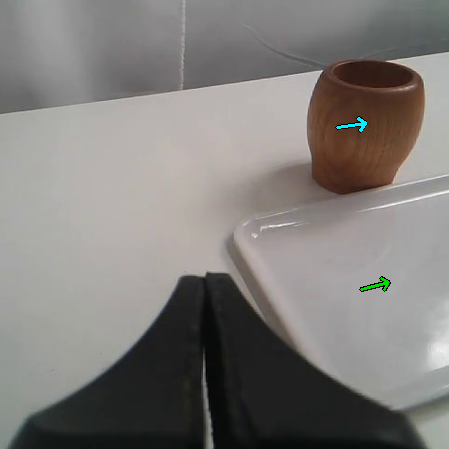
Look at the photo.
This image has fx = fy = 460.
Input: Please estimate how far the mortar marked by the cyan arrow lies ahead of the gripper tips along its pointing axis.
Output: 26 centimetres
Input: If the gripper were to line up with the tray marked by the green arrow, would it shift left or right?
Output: Right
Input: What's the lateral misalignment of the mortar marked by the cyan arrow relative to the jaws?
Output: Right by 13 centimetres
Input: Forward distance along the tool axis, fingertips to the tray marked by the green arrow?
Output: 19 centimetres
